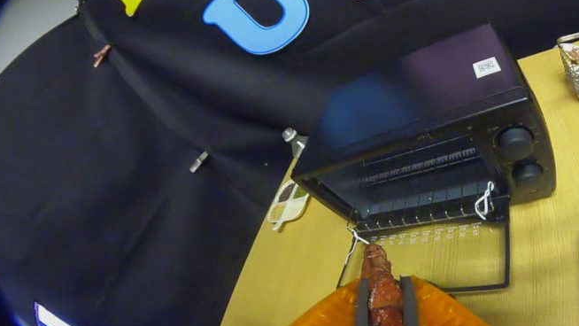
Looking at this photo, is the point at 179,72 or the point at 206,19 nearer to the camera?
the point at 206,19

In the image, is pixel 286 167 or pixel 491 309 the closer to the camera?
pixel 491 309

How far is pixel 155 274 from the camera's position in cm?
99.1

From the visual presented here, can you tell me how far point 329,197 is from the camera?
43.6 centimetres

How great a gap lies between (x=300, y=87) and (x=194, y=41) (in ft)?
1.455

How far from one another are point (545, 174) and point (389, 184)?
0.306 metres

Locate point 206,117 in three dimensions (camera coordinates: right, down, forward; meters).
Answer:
(-0.344, -0.203, 1.131)

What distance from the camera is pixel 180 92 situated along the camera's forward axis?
111.6 centimetres

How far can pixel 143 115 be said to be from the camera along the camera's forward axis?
1132 millimetres

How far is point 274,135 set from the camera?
1.077 m

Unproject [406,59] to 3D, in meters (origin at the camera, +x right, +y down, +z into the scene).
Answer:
(0.173, -0.189, 0.401)

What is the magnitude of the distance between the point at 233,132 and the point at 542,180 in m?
1.029

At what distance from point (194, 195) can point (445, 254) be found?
101.7cm

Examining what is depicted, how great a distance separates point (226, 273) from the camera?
109.6 cm

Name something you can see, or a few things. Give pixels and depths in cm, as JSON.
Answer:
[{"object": "small dish", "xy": [288, 204], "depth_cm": 76.1}, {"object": "orange plate", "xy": [444, 325], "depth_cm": 7.5}, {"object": "black toaster oven", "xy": [431, 135], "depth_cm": 26.0}]

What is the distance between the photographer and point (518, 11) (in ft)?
1.471

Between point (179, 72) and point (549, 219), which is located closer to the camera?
point (549, 219)

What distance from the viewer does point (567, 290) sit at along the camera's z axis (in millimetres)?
174
